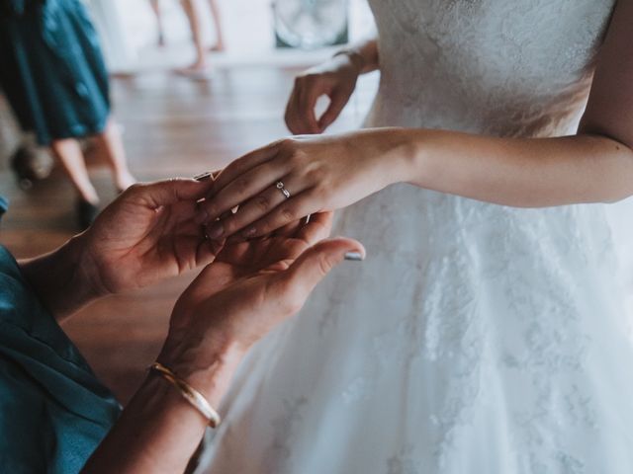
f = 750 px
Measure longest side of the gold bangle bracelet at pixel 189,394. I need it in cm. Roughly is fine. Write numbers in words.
Six centimetres.

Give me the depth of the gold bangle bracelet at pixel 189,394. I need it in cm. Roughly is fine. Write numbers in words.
Fifty-five centimetres.

